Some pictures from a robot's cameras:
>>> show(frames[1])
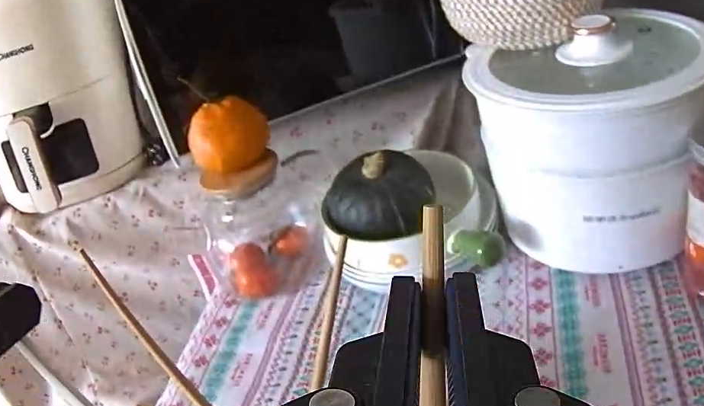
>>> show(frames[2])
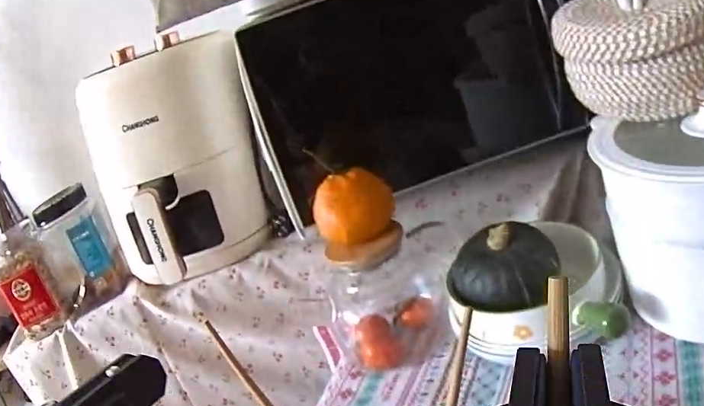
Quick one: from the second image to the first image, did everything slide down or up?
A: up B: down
A

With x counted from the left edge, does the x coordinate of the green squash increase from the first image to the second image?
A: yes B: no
A

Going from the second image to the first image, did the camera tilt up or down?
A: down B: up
A

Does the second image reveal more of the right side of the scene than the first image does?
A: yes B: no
B

